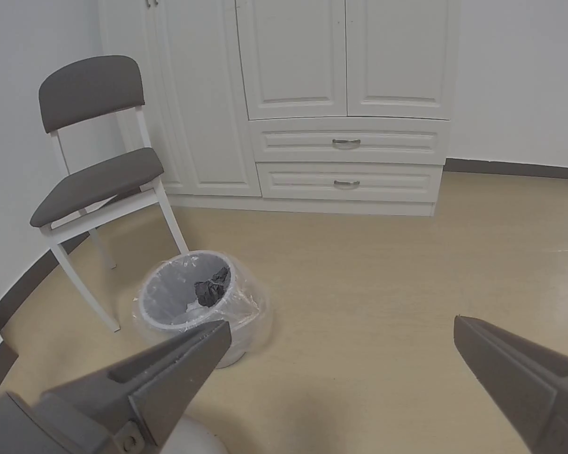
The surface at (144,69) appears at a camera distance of 36.8 inches.
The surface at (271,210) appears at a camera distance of 47.3 inches.
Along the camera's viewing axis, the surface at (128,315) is 30.9 inches out.
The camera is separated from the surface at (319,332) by 25.5 inches.
